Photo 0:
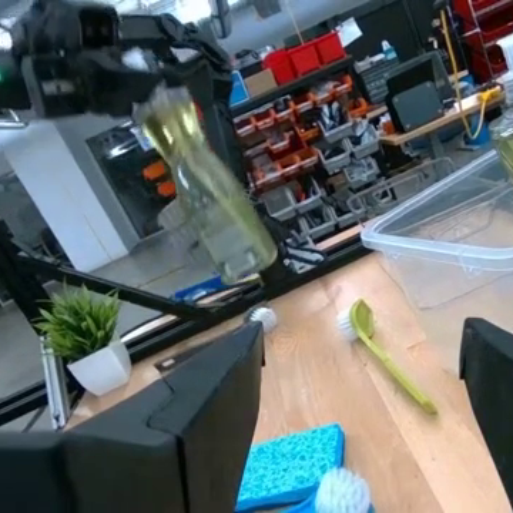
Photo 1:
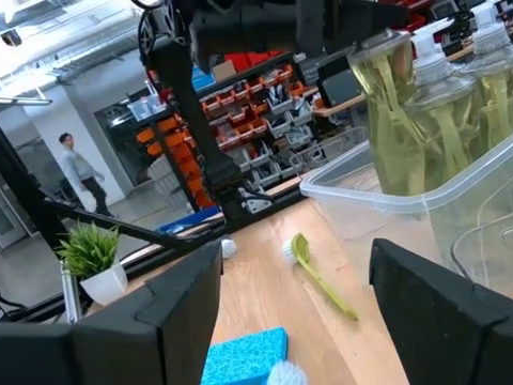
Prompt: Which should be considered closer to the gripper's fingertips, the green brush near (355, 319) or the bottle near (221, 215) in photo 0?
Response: The bottle

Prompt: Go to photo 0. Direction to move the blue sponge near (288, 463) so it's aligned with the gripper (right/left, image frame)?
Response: Right

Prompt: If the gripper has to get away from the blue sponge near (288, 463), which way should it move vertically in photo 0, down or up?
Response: Up

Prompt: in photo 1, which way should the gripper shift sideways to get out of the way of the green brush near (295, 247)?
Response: Left

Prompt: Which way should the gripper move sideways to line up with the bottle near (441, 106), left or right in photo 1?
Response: Right

